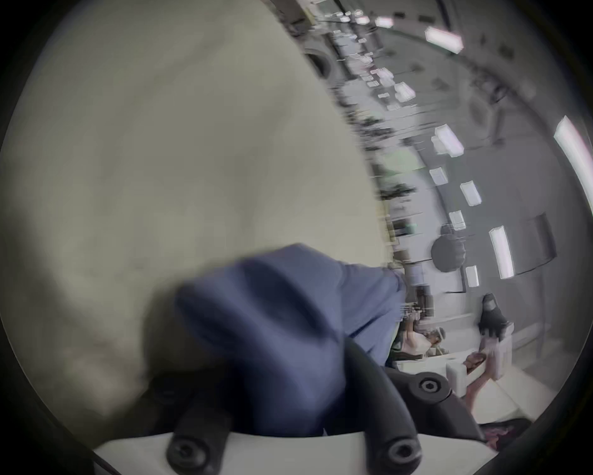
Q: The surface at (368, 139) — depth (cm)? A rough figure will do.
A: 428 cm
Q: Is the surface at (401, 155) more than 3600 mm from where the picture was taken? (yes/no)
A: Yes
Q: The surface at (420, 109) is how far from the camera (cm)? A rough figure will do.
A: 461 cm
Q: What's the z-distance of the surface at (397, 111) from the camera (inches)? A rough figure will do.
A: 200 in
